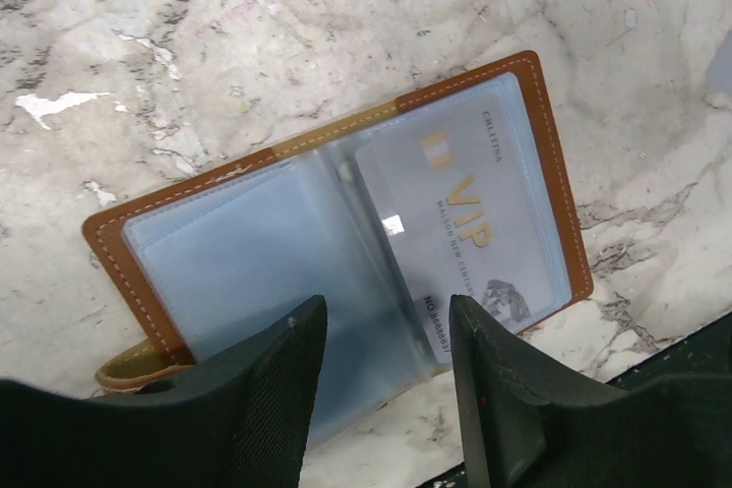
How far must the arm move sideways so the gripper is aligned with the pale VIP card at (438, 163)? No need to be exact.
Right by 0.02 m.

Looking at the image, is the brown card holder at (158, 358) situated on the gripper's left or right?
Left.

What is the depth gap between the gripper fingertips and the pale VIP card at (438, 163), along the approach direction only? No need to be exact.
0.04 m.

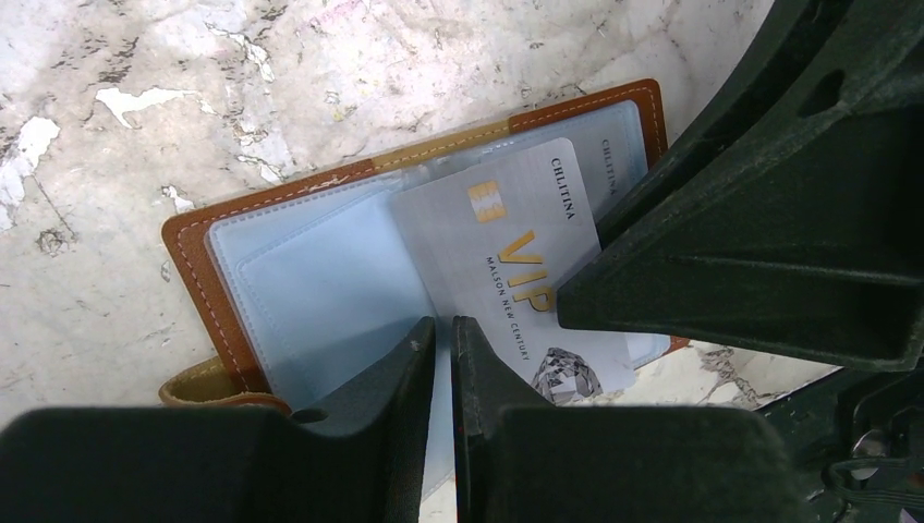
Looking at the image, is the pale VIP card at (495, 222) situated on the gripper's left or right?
Right.

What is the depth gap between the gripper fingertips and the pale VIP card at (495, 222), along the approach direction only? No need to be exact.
0.02 m.

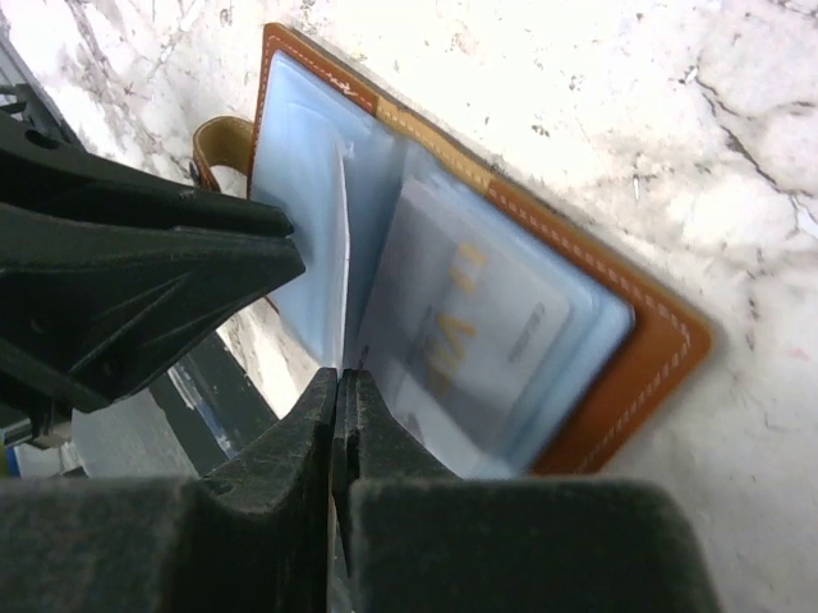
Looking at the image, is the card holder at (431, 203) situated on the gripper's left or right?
Right.

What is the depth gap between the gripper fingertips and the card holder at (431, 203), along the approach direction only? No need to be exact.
0.03 m.

